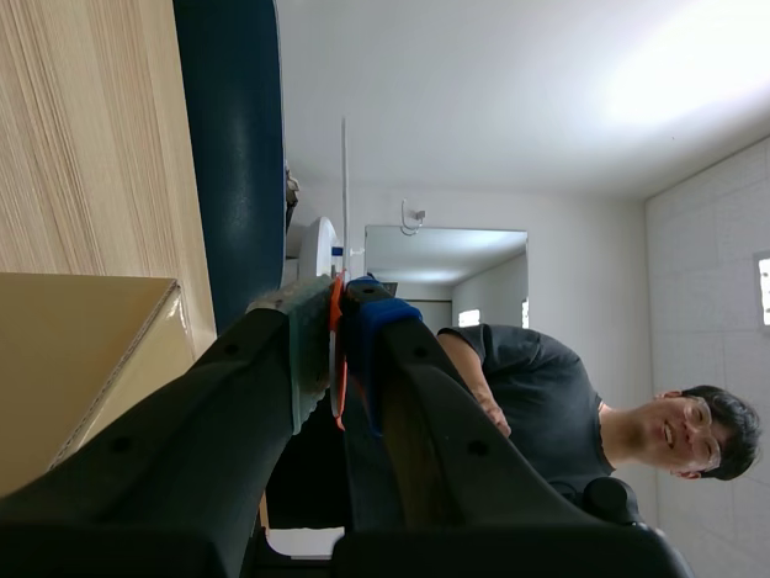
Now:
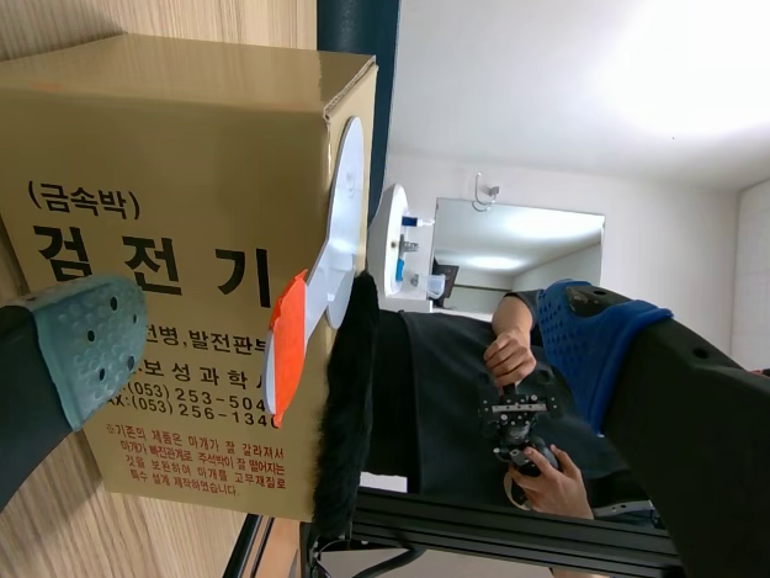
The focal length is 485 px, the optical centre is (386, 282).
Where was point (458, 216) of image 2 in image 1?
[389, 239]
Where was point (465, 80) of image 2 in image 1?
[380, 113]
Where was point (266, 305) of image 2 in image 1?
out of view
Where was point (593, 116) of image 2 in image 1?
[506, 140]
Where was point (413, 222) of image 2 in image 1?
[342, 252]
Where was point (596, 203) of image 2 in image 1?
[520, 220]
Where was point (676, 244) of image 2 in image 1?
[595, 253]
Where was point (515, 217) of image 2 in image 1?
[443, 237]
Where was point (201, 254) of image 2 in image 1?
out of view
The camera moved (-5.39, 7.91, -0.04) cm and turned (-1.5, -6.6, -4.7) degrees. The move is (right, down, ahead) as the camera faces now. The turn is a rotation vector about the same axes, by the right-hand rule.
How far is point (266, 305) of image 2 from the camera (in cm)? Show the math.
Match in image 1: out of view, so can't triangulate
Estimated depth ≈ 14.7 cm
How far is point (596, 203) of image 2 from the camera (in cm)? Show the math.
Match in image 1: (520, 220)
Lens distortion: small
Corrected for the turn = (520, 220) rotated by (1.5, 6.6, 4.7) degrees = (588, 218)
Shift in y = 218 − 203 = 15 px
Pixels from centre = 218 − 282 = -64 px
Depth = (focal length × move down − pixels from centre × move ahead) ÷ shift = (485 × 7.91 − (-64) × (-0.04)) ÷ 15 = (3836.35 − 2.56) ÷ 15 = 3833.79 ÷ 15 = 255.6 cm
